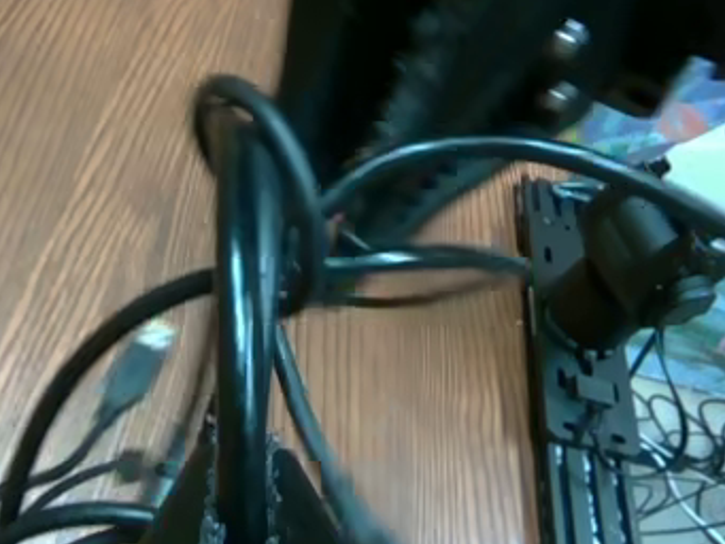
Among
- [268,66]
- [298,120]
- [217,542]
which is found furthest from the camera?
[268,66]

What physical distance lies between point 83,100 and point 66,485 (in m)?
0.32

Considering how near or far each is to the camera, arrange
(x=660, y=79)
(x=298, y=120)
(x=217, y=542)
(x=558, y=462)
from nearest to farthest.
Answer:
(x=217, y=542) < (x=298, y=120) < (x=660, y=79) < (x=558, y=462)

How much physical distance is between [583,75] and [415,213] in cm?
4.1

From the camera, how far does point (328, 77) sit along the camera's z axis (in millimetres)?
126

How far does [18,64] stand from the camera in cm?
54.6

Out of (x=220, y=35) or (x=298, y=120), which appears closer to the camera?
(x=298, y=120)

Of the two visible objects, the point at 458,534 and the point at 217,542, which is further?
the point at 458,534

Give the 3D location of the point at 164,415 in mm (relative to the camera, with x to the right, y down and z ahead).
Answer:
(-127, 92, 433)

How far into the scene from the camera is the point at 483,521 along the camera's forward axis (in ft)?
1.55

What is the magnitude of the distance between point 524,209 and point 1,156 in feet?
1.43

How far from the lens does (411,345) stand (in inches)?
20.76

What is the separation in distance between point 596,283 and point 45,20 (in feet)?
1.67

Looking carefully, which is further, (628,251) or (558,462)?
(558,462)

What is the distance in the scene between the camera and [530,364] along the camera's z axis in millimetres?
555

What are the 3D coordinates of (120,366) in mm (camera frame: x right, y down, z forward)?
(-159, 62, 439)

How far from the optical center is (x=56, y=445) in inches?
15.78

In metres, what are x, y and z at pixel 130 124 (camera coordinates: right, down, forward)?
(-0.193, -0.123, 0.550)

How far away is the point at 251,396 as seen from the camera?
0.266 ft

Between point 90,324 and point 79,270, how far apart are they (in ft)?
0.14

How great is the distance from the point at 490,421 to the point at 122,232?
298 millimetres

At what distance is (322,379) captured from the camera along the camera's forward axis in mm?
486

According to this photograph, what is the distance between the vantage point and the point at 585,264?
504 millimetres
